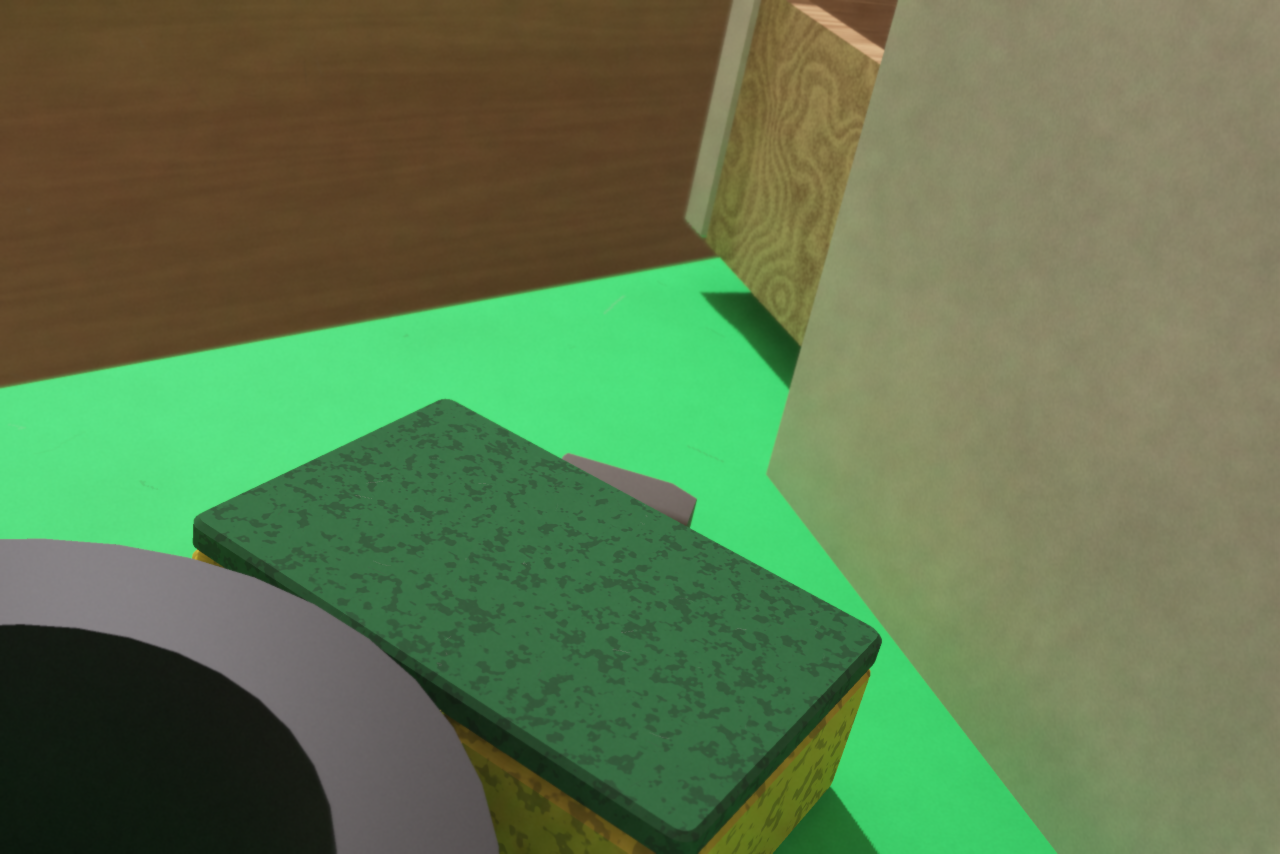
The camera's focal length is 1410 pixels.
The sponge at (566, 636) is how far from the camera? Measure in centimeters.
21.6
Estimate depth: the surface at (532, 389). Measure in centimeters.
35.1
Of the surface at (375, 847) and the surface at (1050, 806), which lies nearer to the camera?
surface at (375, 847)
How far off is the surface at (556, 574) from whoever took this picture? Measure in centimeters.
22.9
Check whether the distance from the camera to the surface at (625, 15) exceeds 100 centimeters. Answer yes or no.
no
Find the distance between the surface at (104, 49) and the camera. Measure in centimeters.
46.4
